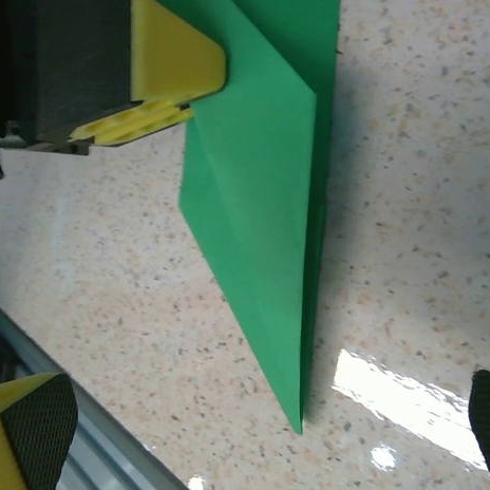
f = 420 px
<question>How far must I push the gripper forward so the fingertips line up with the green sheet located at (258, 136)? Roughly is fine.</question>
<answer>9 centimetres</answer>
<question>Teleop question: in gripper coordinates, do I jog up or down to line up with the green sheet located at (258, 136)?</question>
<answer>up</answer>
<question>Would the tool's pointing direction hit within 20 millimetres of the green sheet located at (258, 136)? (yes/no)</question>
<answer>no</answer>
